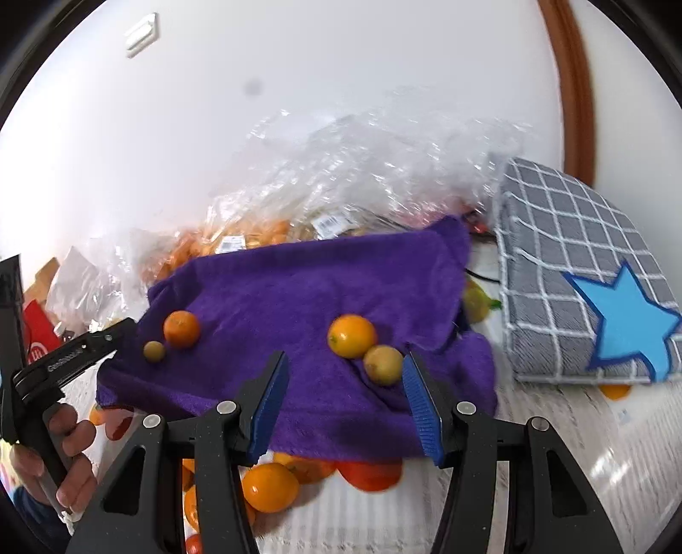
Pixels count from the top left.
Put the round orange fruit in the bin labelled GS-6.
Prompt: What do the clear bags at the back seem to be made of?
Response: thin clear plastic

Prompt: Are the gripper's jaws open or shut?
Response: open

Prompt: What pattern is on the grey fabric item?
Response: white grid lines

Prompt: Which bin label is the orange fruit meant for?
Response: GS-6

Prompt: Okay, the yellow-orange fruit located at [352, 336] versus pixel [240, 430]: which one's closer to the camera?
Response: Pixel [240, 430]

